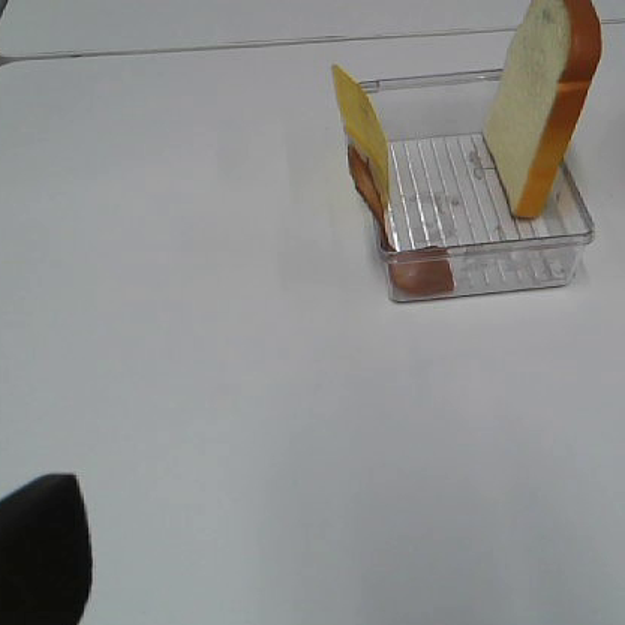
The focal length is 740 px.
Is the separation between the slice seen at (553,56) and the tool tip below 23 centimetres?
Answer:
no
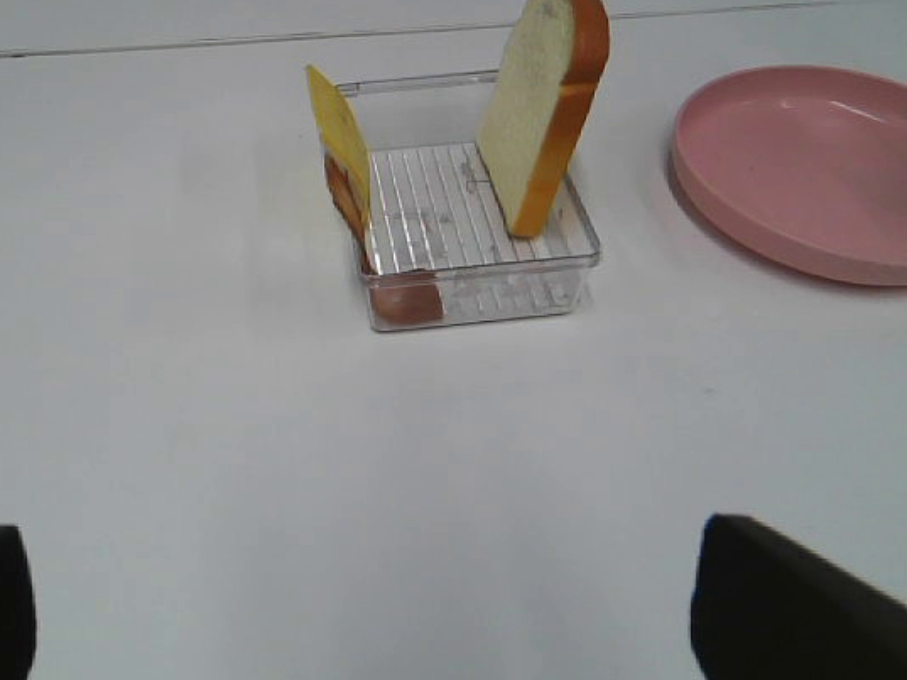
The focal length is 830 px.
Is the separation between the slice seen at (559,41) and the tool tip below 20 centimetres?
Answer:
no
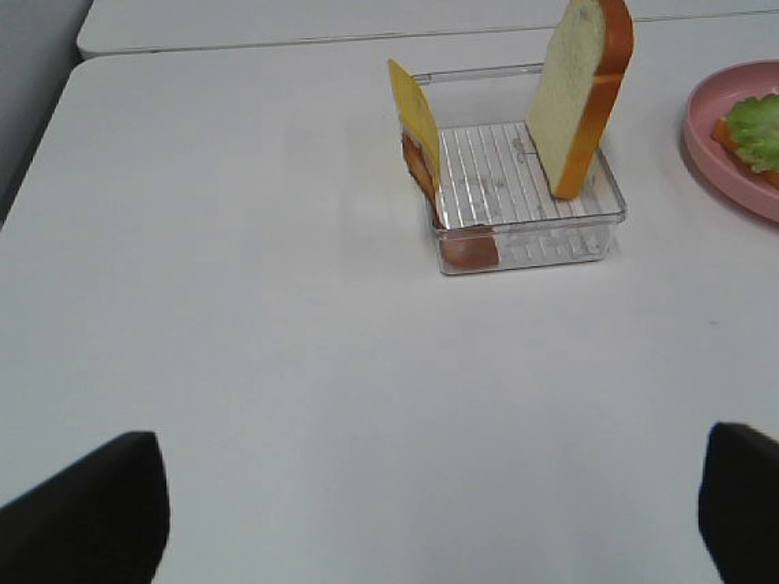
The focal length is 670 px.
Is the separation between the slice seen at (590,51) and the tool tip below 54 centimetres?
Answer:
yes
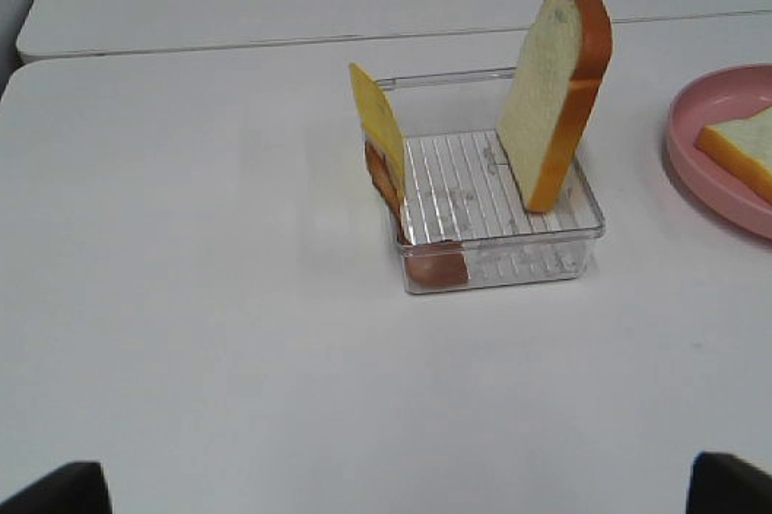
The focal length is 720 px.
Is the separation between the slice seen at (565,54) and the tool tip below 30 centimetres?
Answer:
no
